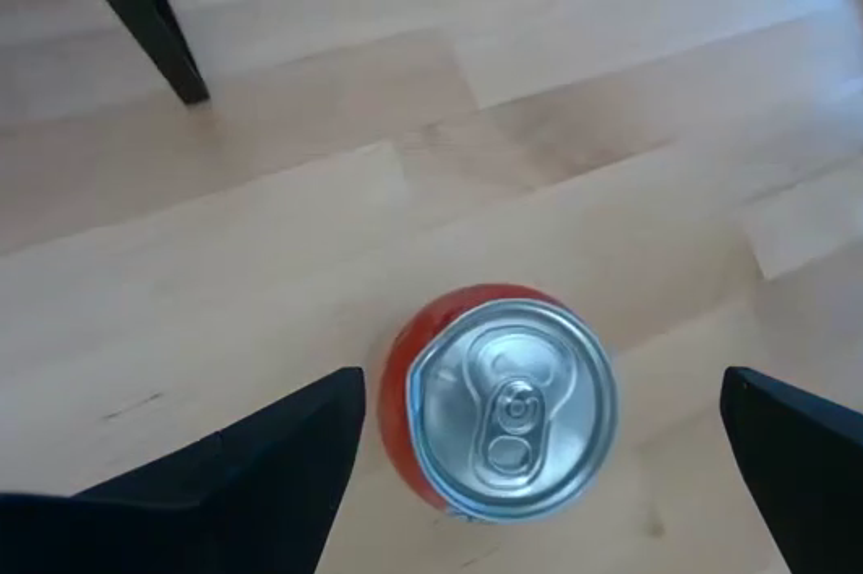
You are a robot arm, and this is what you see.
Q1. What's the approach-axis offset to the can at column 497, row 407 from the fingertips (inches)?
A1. 0.5 inches.

